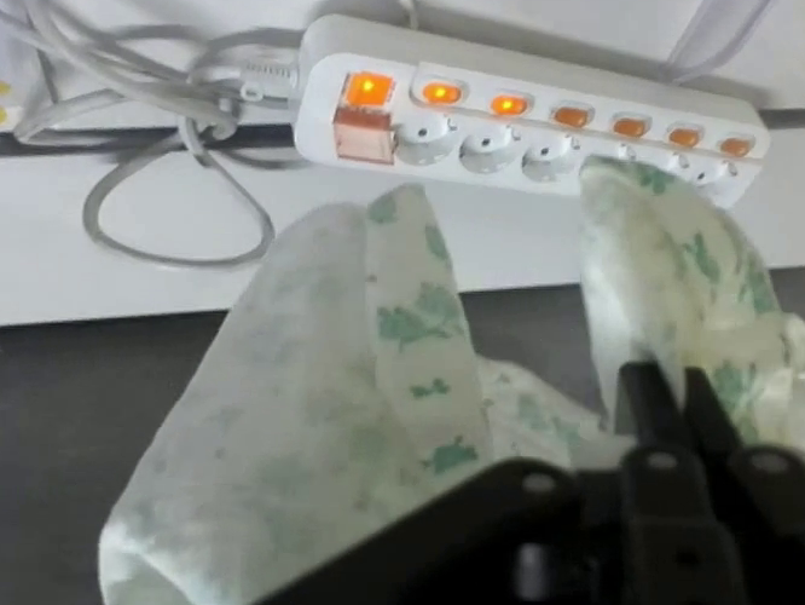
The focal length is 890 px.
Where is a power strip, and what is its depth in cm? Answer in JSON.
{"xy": [424, 107], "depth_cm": 50.3}
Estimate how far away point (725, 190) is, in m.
0.622
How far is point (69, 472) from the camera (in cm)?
62.0
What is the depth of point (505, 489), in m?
0.117
